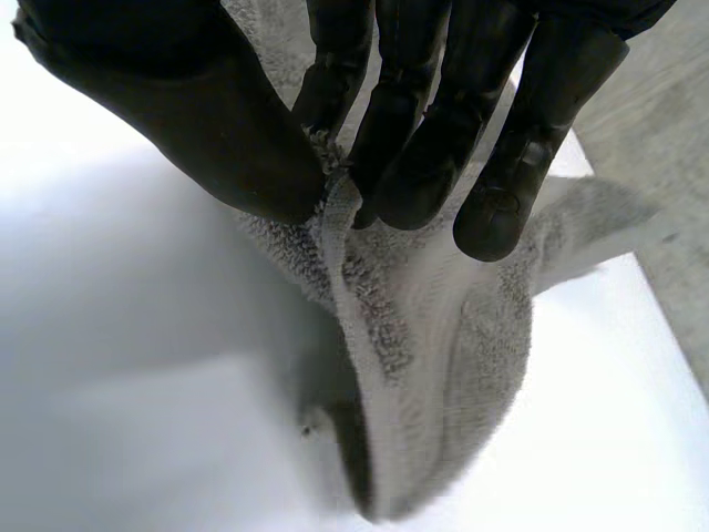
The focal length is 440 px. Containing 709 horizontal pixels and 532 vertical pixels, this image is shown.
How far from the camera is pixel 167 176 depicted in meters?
0.161

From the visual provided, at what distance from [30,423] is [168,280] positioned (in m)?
0.055

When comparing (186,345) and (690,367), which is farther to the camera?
(690,367)

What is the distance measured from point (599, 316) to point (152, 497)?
381 mm

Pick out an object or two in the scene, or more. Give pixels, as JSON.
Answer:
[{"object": "towel", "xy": [388, 367]}]

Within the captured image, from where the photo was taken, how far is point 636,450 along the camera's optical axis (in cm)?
32.4

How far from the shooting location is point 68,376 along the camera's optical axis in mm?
121

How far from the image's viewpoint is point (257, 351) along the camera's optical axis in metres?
0.156

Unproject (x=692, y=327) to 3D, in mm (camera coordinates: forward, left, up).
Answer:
(510, -404, -77)

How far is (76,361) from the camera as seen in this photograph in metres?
0.124

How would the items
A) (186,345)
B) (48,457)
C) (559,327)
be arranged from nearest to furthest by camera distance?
(48,457) < (186,345) < (559,327)

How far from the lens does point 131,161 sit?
15.5 centimetres

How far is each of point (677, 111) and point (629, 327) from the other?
10.99 inches

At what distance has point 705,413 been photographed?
47.7 cm

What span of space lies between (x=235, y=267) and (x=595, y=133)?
576mm

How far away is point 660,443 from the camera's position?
1.177 feet

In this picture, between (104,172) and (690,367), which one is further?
(690,367)

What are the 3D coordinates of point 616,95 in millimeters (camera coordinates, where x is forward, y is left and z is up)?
(553, -340, 213)
